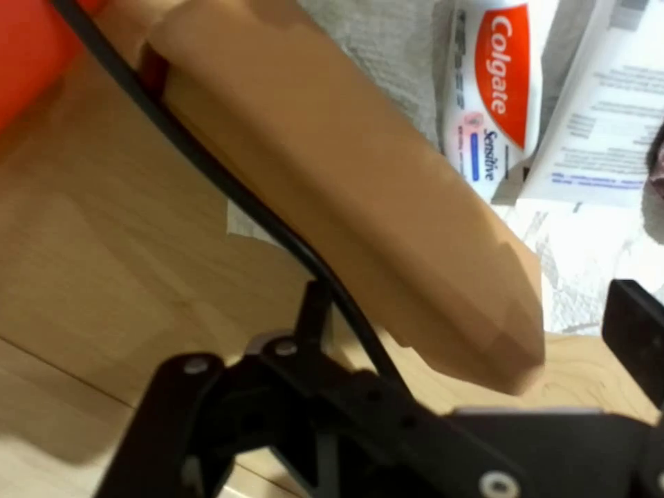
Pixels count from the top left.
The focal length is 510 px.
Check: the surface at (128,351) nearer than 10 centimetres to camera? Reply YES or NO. NO.
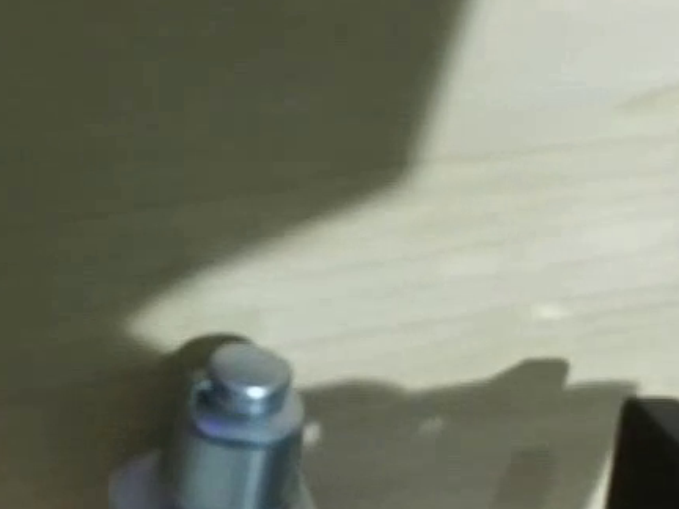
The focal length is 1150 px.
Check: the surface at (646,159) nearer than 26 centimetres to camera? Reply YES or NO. YES.
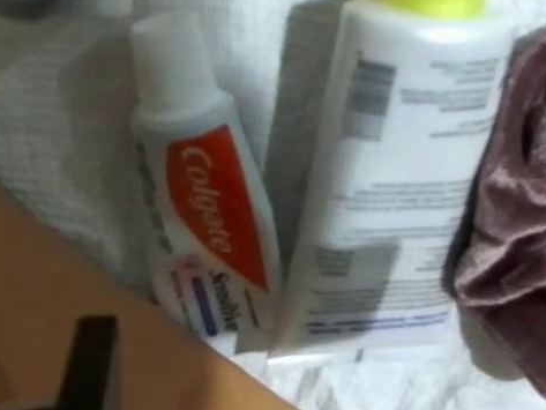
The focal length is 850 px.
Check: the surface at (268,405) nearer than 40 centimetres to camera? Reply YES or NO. YES.
